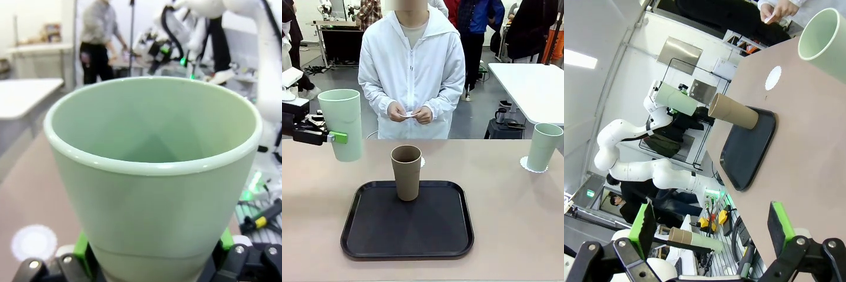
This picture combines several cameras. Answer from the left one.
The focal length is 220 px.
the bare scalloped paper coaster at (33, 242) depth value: 38.9 cm
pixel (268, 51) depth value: 55.2 cm
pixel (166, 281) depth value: 8.9 cm
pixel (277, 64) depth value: 54.6 cm
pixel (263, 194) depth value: 70.7 cm
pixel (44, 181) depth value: 54.9 cm
